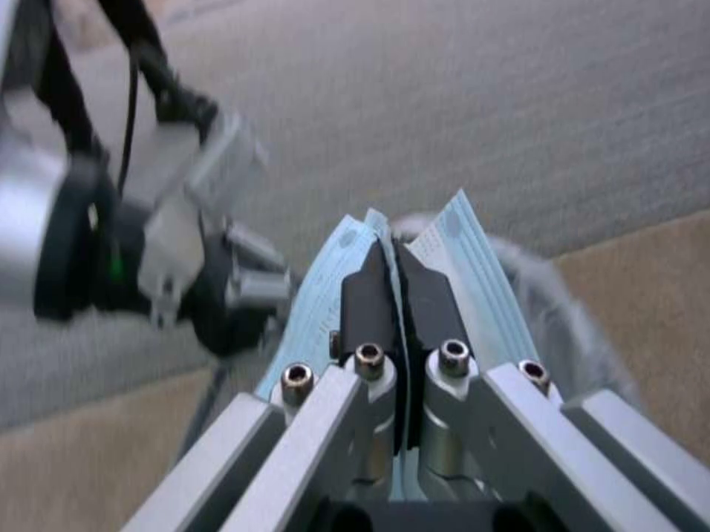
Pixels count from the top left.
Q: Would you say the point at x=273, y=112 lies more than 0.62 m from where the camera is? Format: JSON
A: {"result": true}
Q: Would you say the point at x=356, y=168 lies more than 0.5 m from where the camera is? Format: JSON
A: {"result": true}
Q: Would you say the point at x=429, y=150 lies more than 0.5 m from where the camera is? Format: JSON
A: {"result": true}
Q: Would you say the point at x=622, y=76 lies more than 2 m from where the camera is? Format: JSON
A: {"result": false}
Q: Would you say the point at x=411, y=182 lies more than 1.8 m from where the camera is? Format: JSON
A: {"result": false}
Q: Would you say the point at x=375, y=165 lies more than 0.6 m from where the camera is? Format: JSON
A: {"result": true}
